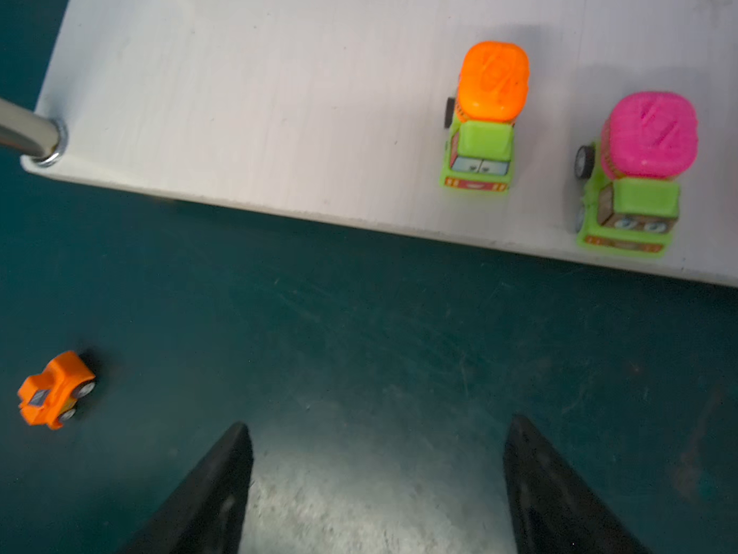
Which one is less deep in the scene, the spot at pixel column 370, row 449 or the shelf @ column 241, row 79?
shelf @ column 241, row 79
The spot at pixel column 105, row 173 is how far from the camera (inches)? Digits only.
8.4
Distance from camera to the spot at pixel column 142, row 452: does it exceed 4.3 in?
yes
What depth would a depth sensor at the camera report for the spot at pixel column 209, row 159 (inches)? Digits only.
7.7
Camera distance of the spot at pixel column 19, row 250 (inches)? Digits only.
12.2
